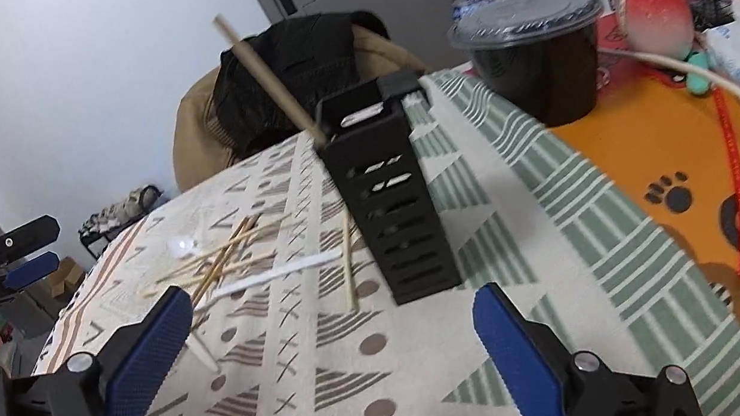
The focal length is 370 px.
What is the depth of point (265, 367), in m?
0.232
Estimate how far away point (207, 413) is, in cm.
21.4
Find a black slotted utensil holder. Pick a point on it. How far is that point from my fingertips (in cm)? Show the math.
Where the fingertips would meet: at (333, 283), depth ≈ 12.9 cm
Black slotted utensil holder: at (371, 163), depth ≈ 17.7 cm
Ahead = object depth − fingertip depth = 17.7 − 12.9 = 4.8 cm
Right of the fingertips ≈ 1.9 cm
Down from the fingertips ≈ -4.6 cm
Straight-line distance = √(ahead² + right² + down²) = √(4.8² + 1.9² + (-4.6)²) = 6.9 cm
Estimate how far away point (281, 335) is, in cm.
25.0
